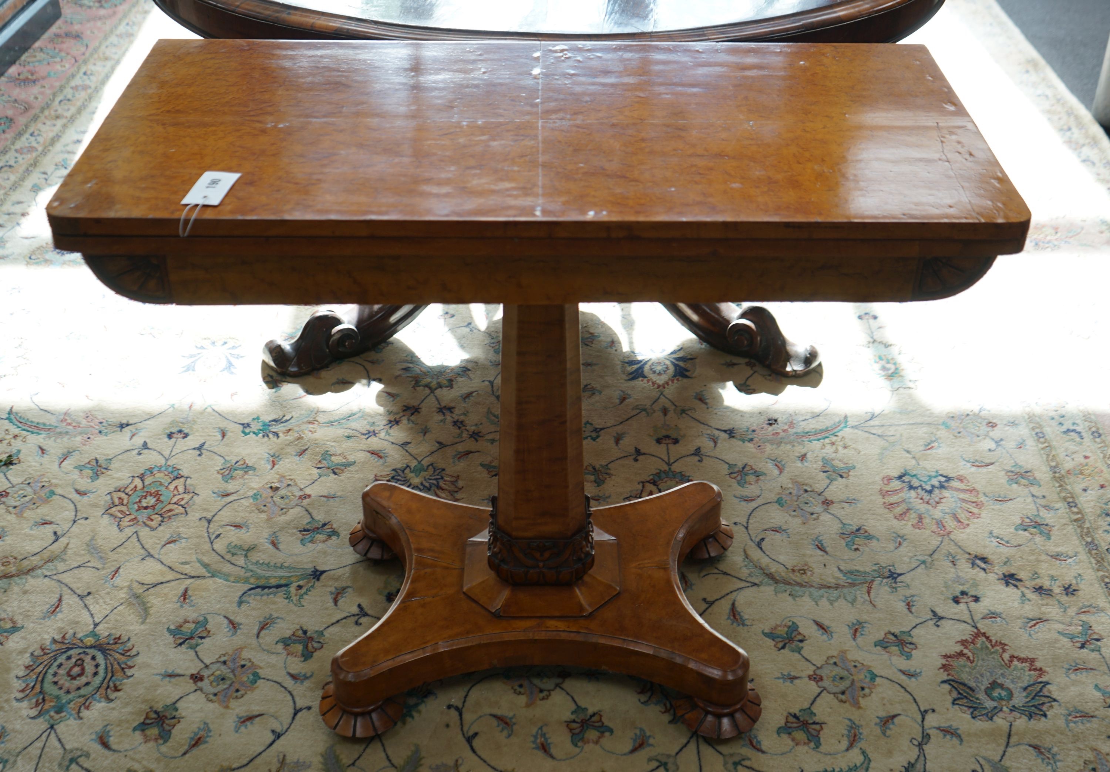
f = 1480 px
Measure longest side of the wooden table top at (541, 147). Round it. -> The span of the wooden table top at (541, 147) along its longest direction is 0.9 m.
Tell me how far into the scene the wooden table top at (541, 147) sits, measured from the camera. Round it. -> The camera is separated from the wooden table top at (541, 147) by 1.5 m.
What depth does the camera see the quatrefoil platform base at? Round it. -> Along the camera's viewing axis, the quatrefoil platform base is 1.8 m out.
